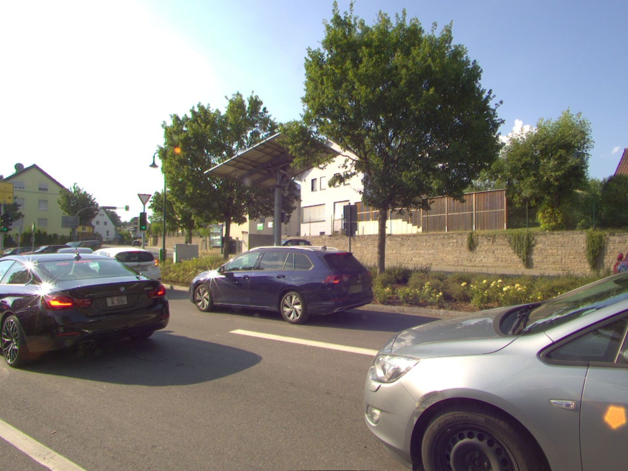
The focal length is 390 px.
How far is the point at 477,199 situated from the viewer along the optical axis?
989 inches

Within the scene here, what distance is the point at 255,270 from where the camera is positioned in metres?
8.23

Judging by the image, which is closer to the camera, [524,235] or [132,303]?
[132,303]

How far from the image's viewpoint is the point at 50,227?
62428 mm

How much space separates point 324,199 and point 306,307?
3475 cm

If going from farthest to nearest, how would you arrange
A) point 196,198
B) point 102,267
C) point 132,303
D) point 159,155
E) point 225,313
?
1. point 159,155
2. point 196,198
3. point 225,313
4. point 102,267
5. point 132,303

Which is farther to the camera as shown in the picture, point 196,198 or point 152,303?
point 196,198

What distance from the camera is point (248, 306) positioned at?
26.7ft

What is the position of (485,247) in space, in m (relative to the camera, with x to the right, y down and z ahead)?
(10.14, 0.70, 22.28)

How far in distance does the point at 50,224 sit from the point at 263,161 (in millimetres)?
61469

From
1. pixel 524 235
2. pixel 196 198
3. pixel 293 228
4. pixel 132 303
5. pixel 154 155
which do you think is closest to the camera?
pixel 132 303

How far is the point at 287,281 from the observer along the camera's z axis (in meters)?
7.51

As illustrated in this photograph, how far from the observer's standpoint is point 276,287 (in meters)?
7.68

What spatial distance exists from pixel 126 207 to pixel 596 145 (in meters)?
52.7

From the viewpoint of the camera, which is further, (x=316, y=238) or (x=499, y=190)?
(x=316, y=238)

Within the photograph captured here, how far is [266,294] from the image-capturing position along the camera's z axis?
25.6 ft

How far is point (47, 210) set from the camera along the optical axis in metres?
62.2

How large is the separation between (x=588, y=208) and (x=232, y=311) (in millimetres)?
19477

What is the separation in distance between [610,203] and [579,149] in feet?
12.1

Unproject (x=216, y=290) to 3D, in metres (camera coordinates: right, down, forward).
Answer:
(-2.16, 1.19, 8.72)

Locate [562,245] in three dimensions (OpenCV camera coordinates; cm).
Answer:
(1268, 47, 1906)

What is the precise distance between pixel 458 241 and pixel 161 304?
2122 centimetres

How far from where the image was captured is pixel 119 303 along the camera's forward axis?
5.25 metres
